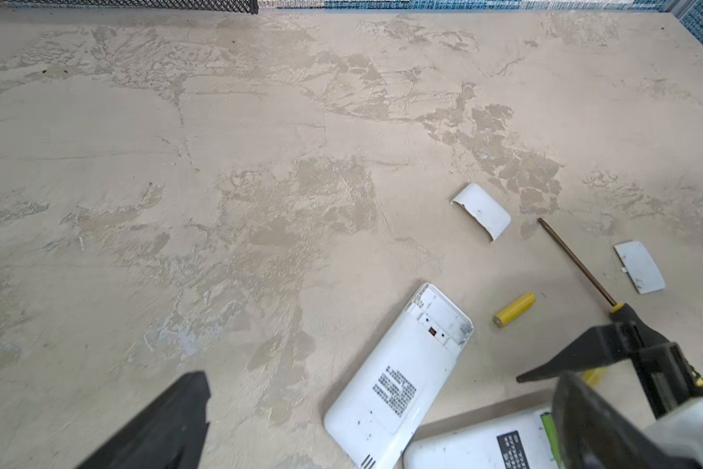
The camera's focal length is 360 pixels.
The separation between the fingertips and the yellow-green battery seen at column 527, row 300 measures 25.8 cm.
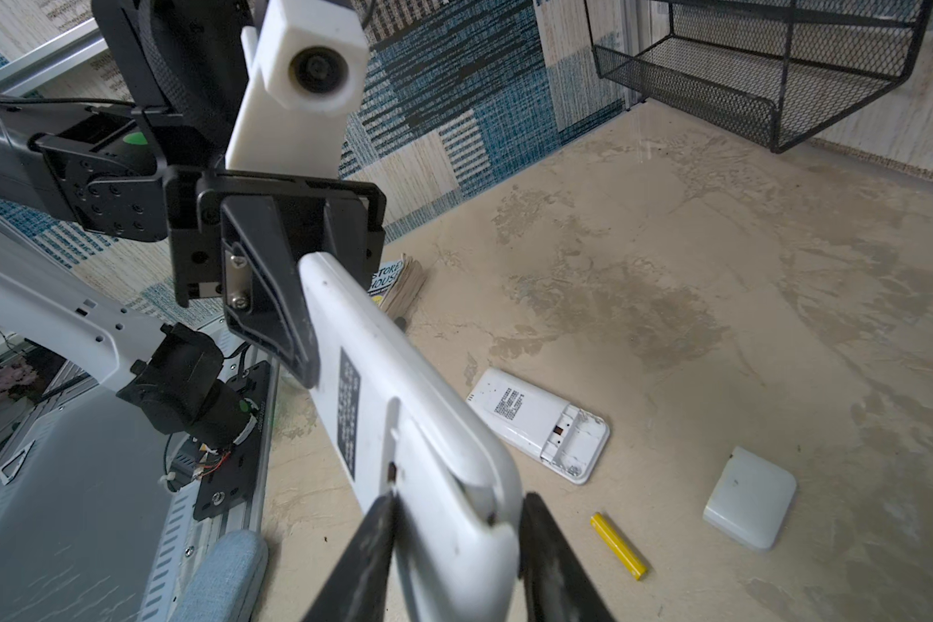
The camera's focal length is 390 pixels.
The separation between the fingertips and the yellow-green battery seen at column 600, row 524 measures 23.0 cm.
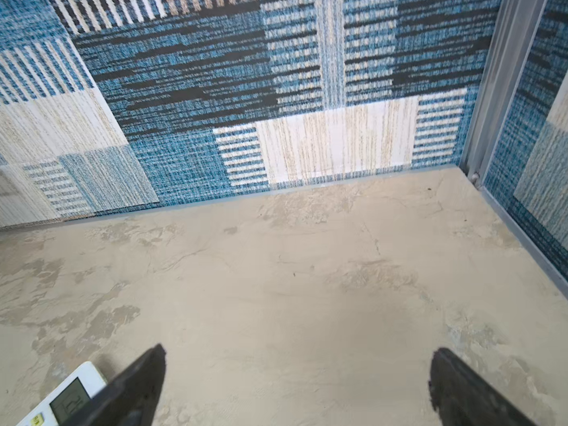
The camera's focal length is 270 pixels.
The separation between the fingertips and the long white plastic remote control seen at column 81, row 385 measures 29.4 cm.
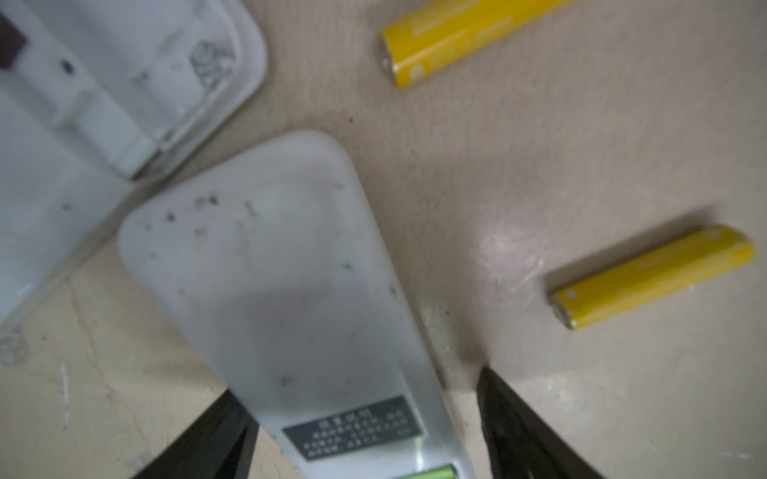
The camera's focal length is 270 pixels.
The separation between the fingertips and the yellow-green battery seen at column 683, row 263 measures 9.4 cm.
